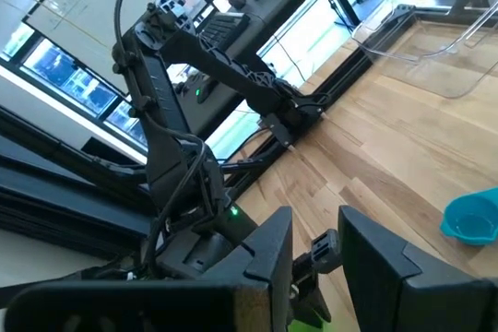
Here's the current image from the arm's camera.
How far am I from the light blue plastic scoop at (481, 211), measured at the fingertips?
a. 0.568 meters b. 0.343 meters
b
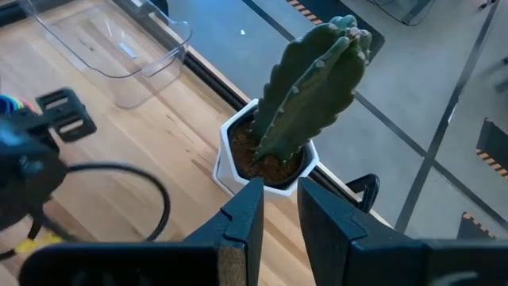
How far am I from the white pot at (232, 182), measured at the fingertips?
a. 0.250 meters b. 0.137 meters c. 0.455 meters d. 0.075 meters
a
